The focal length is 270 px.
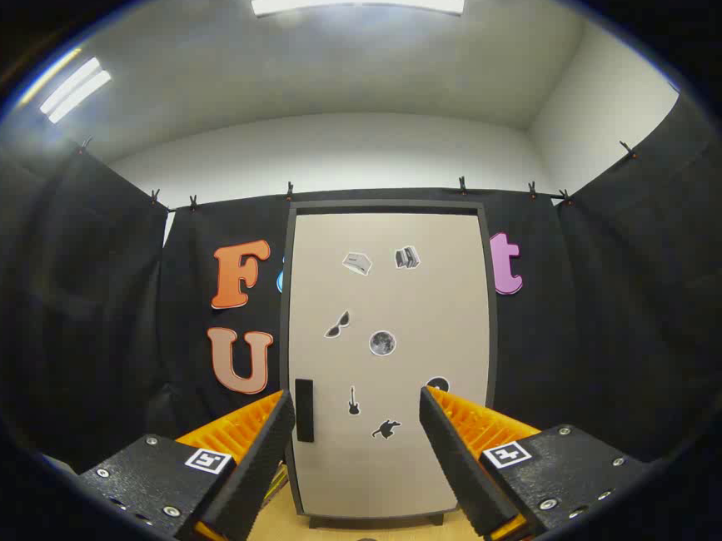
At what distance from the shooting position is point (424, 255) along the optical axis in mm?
469

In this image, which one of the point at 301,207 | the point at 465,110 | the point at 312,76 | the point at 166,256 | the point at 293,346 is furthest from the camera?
the point at 465,110

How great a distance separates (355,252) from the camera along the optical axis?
475 millimetres

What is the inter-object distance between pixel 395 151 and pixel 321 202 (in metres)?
1.38

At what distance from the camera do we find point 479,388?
0.39m

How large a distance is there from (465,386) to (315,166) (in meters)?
1.63

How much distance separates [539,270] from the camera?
103.5 cm

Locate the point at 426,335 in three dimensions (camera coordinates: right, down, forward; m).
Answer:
(0.108, 0.122, 0.427)

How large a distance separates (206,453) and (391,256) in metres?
0.43

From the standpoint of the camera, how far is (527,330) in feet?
3.15

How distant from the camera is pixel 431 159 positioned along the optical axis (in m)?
1.61

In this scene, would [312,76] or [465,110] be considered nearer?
[312,76]

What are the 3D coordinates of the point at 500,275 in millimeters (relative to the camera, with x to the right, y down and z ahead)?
(591, 22, 1055)

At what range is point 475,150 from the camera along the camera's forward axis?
5.411ft

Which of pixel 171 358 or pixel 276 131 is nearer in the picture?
pixel 171 358

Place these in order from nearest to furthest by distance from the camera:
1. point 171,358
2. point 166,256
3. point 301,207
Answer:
point 301,207 → point 171,358 → point 166,256

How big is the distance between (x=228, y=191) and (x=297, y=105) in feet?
3.22

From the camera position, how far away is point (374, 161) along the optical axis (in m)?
1.60

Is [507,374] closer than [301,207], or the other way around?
[301,207]

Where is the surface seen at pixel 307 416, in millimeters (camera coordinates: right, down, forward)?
(-87, 274, 381)

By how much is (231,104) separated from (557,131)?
8.445ft

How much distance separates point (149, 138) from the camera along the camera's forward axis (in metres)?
1.77

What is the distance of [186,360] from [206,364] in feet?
0.31
